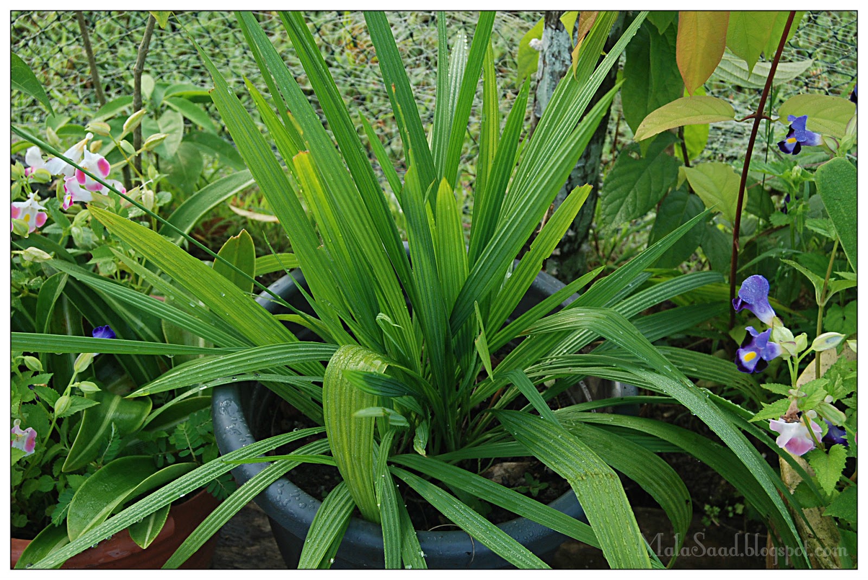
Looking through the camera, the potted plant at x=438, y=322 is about 25 inches away.
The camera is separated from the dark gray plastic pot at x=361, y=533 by 25 inches.
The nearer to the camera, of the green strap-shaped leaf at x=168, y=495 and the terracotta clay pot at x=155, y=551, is the green strap-shaped leaf.
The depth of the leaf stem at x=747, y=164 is 30 inches.
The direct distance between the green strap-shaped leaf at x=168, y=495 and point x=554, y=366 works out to 11 inches.
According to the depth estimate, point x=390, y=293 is 26 inches from the camera.
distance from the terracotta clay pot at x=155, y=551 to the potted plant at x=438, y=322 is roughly 12 inches
